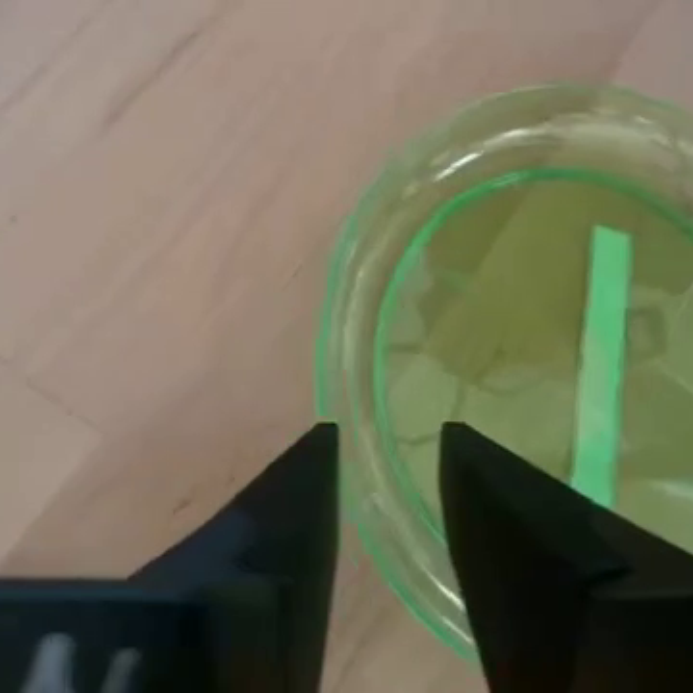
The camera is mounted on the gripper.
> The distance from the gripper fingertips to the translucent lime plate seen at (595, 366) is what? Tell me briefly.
About 84 mm from the translucent lime plate seen at (595, 366).
